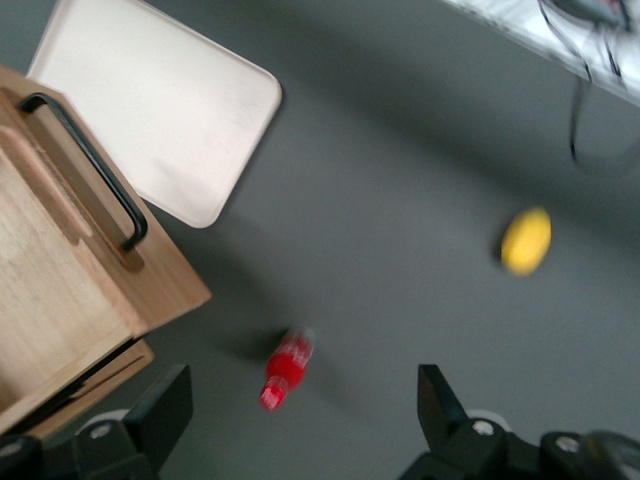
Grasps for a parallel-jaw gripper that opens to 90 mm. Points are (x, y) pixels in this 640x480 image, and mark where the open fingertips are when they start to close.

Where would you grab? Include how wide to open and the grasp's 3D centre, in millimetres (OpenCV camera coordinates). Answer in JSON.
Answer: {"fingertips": [[508, 217], [535, 267]], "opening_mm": 87, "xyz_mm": [298, 3, 578]}

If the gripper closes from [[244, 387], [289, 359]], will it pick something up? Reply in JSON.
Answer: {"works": false, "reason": "slips"}

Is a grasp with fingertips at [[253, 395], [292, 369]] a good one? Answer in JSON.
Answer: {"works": true}

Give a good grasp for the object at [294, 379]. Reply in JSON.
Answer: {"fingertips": [[253, 371], [301, 400]]}

